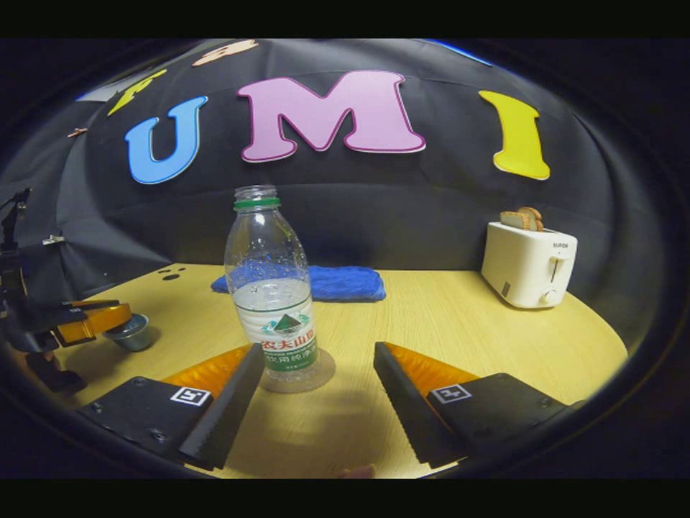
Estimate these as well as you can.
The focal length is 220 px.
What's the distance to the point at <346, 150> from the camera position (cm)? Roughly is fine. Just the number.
39
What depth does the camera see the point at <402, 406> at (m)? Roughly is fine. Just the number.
0.08
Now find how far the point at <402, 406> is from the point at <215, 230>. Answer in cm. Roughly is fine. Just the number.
59
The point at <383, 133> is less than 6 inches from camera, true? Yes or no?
No
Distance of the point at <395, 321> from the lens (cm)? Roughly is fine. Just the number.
30
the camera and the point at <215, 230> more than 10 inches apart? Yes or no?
Yes
